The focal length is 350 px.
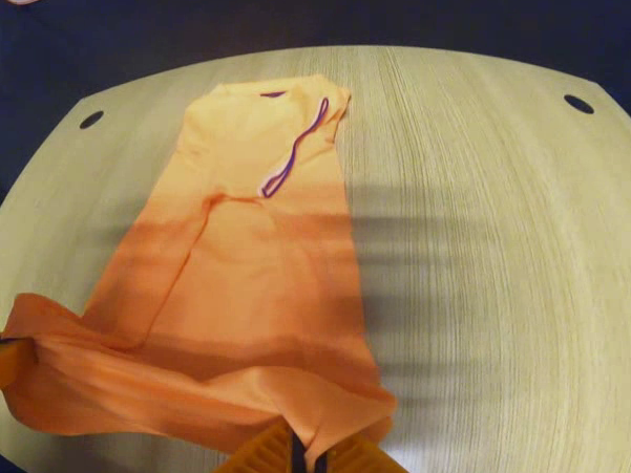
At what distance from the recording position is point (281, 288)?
245mm

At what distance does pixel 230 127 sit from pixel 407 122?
0.659 ft

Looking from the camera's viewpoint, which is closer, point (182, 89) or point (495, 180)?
point (495, 180)

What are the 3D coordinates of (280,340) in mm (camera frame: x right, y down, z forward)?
(-24, 81, 220)

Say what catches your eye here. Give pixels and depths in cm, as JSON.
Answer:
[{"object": "orange shirt", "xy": [230, 305], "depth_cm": 24.1}, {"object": "table", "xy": [553, 274], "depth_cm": 22.9}]

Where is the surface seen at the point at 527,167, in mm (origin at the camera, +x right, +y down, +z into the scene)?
(222, -91, 300)

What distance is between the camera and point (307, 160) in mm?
321

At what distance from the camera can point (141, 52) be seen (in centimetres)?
47.7

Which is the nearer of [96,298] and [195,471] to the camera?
[195,471]

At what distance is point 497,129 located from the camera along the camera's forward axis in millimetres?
339

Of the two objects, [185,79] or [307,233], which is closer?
[307,233]

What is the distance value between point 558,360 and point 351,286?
0.18 m

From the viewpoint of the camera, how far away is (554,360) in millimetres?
188

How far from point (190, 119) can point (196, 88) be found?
0.14 meters

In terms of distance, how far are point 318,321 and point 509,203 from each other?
0.693ft

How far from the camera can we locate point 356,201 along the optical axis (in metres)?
0.29

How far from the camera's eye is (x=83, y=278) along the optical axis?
284 millimetres

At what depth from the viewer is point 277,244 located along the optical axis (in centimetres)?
26.8
